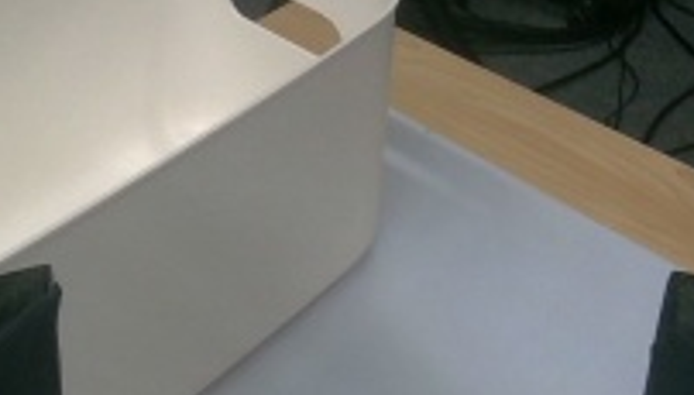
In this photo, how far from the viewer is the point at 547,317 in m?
0.36

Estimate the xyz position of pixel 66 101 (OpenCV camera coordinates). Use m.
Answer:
(-0.154, -0.053, 0.404)

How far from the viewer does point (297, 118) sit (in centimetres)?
26.7

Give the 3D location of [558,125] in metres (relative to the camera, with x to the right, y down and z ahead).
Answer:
(0.134, -0.045, 0.499)

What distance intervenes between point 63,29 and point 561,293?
0.937 feet

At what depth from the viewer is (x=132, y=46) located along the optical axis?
420mm

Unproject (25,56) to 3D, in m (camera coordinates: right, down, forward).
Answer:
(-0.164, -0.072, 0.375)

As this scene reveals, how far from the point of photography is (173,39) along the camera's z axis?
42.5 cm

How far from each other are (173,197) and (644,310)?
242mm

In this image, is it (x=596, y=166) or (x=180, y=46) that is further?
(x=596, y=166)

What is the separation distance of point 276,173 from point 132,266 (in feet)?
0.21

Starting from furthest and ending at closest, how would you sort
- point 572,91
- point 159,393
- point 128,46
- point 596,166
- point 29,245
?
point 572,91
point 596,166
point 128,46
point 159,393
point 29,245

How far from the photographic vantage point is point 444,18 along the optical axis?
1.55 m

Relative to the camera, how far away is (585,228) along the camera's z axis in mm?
405

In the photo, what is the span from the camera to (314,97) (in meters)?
0.27

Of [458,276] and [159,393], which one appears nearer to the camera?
[159,393]

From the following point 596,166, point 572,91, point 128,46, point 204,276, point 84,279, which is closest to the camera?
point 84,279

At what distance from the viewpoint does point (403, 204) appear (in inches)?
16.51

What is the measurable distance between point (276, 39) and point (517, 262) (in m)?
0.17

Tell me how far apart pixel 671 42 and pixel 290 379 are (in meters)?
1.54

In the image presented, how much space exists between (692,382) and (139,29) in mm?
382

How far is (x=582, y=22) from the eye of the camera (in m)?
1.69
